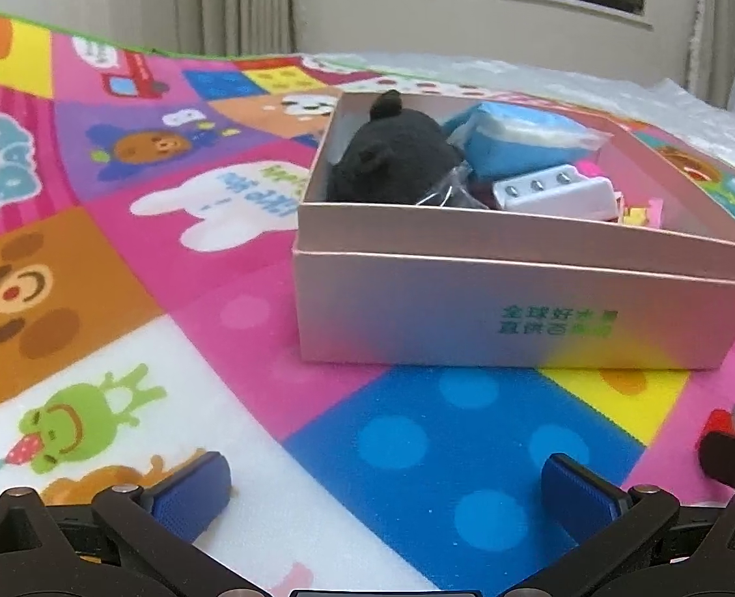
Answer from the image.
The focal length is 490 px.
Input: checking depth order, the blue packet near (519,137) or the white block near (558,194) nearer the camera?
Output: The white block
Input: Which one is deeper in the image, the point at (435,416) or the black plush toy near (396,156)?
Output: The black plush toy near (396,156)
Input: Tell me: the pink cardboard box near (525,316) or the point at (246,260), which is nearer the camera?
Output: The pink cardboard box near (525,316)
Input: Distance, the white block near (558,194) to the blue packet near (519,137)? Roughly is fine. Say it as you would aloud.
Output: Six centimetres
